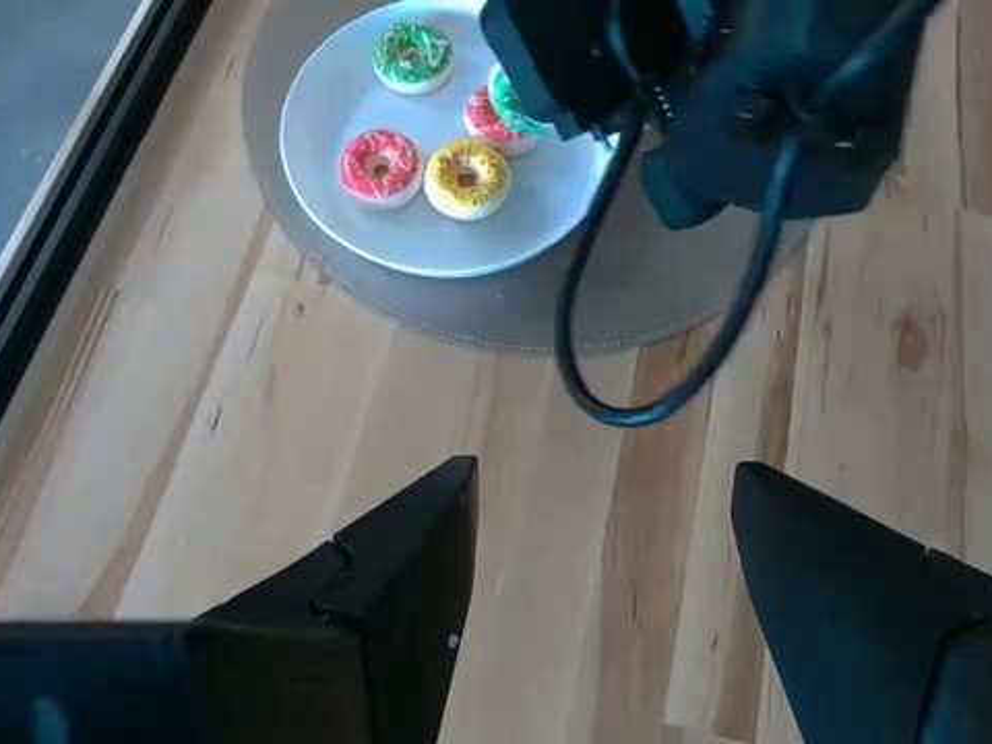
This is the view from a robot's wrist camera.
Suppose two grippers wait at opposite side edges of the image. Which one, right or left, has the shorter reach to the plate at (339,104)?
left
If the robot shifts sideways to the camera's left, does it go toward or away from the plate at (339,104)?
toward
